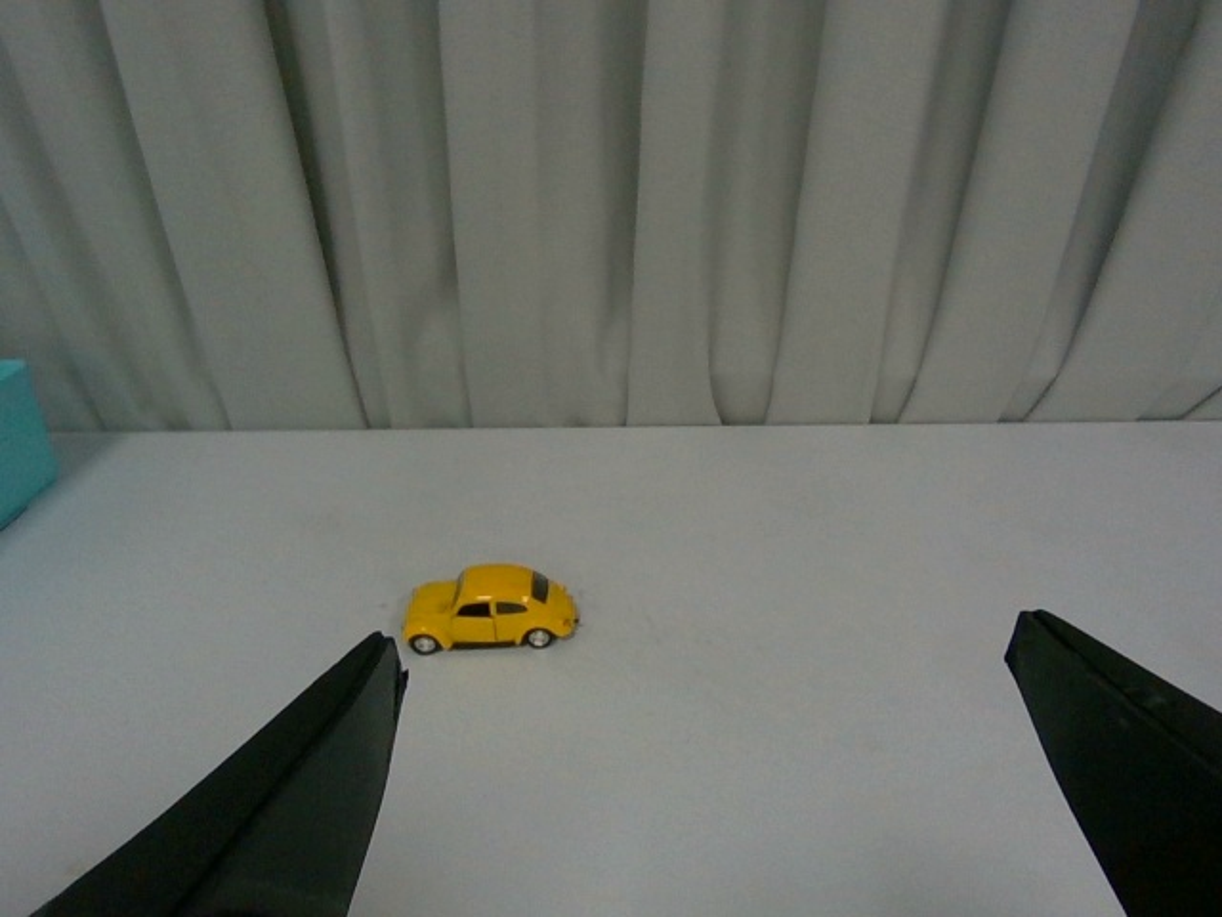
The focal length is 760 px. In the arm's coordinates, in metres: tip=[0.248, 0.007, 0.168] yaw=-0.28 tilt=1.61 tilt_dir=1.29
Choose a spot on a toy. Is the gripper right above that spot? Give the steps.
Toy: at (503, 602)
Going straight down, the gripper lands: below the image
Gap right in the image ≈ -0.074 m
Gap up in the image ≈ 0.270 m
Image right, in the arm's axes = (cos(yaw), sin(yaw)) = (cos(-0.28), sin(-0.28)) = (0.961, -0.276)
Image up, in the arm's axes = (-sin(yaw), cos(yaw)) = (0.276, 0.961)
Move = gap right × image right + gap up × image up = -0.074 × (0.961, -0.276) + 0.270 × (0.276, 0.961) = (0.003, 0.280) m
New position = tip + move = (0.248, 0.007) + (0.003, 0.280) = (0.251, 0.287) m
Distance to move = √(0.003² + 0.280²) = 0.280 m
Lined up (within 0.02 m)? 0.280 ≥ 0.02, so no
